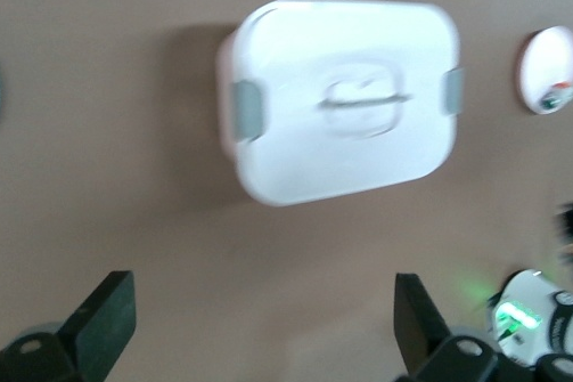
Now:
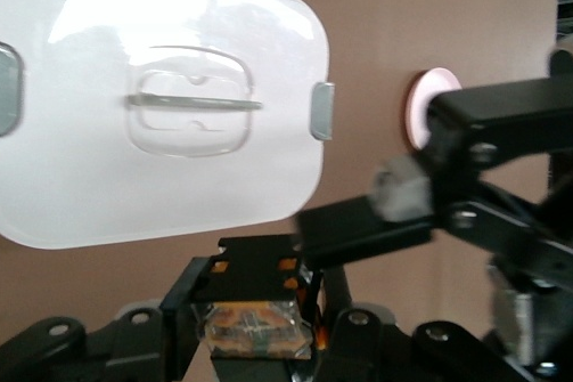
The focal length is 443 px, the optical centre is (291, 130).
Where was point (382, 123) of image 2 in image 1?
[495, 85]
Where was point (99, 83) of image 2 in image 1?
[305, 96]
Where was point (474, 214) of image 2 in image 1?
moved
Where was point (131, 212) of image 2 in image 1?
[327, 178]
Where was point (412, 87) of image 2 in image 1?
[524, 48]
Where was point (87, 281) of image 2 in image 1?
[280, 221]
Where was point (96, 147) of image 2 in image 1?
[305, 138]
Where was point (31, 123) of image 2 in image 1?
[271, 127]
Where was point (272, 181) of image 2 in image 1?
[416, 150]
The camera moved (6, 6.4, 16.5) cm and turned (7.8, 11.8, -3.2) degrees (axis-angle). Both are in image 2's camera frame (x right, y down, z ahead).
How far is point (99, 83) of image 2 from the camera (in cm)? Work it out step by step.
Same point in image 1: (305, 96)
Lens distortion: small
Without the rotation = (305, 96) rotated by (-7.8, -11.8, 3.2) degrees = (213, 155)
Shift in x = 213 − 99 = 114 px
Pixels from centre = 213 − 291 = -78 px
Depth = (focal length × move right − pixels from centre × move ahead) ÷ shift = (443 × 6 − (-78) × 16.5) ÷ 114 = (2658 − (-1287)) ÷ 114 = 3945 ÷ 114 = 34.6 cm
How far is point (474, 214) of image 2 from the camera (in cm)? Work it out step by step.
Same point in image 1: it moved, so can't triangulate
Depth by eye ≈ 13.5 cm
